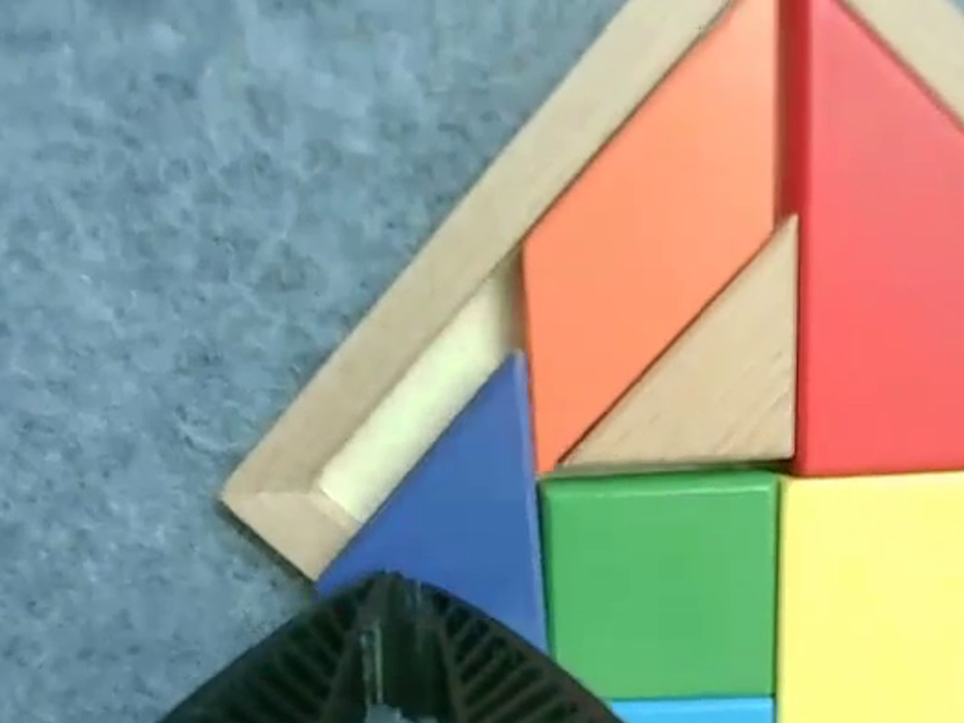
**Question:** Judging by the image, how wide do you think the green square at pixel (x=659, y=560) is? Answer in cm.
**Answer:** 3.5 cm

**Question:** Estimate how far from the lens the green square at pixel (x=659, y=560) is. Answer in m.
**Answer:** 0.126 m

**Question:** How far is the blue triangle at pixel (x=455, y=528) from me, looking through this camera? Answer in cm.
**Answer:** 12.4 cm

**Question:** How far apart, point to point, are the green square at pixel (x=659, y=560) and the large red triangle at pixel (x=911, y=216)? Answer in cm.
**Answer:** 6.0 cm

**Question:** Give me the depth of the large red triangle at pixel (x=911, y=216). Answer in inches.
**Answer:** 4.5 in

